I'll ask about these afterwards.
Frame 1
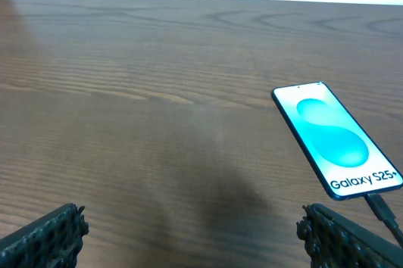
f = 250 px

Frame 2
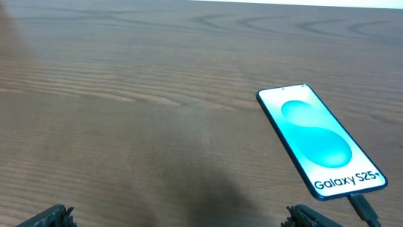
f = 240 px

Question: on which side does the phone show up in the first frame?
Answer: right

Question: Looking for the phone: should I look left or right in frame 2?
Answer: right

